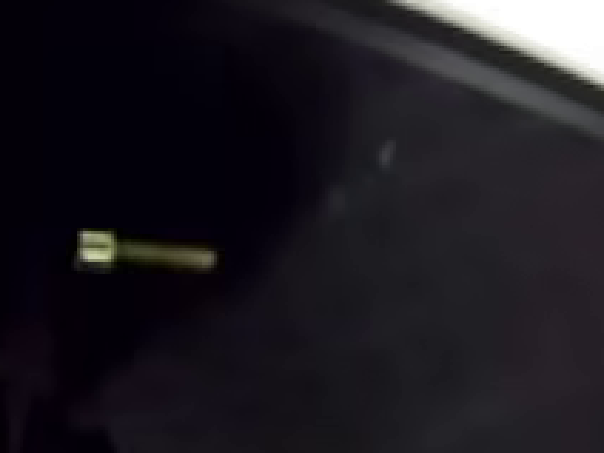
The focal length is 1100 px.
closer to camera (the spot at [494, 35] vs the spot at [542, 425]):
spot at [494, 35]
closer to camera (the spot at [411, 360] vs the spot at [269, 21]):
spot at [269, 21]
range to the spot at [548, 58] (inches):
6.7
